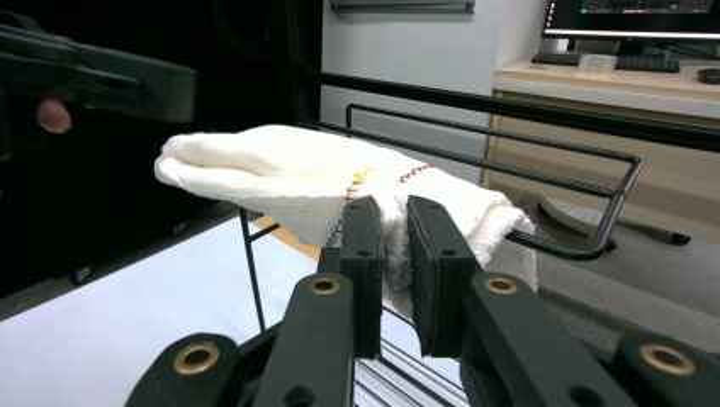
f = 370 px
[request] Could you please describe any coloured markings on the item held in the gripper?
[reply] It has small patches of yellow, red and dark stitching.
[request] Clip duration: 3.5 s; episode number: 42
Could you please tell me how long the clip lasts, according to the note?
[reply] The clip lasts 3.5 seconds.
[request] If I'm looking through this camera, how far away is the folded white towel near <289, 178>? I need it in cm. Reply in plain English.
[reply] I'd say 12.9 cm.
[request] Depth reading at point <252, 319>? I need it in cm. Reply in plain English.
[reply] 44.0 cm from the camera.
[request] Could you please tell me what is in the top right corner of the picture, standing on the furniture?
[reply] It is a computer monitor.
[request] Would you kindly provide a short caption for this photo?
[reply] Robot gripper holding a white cloth by a wire rack
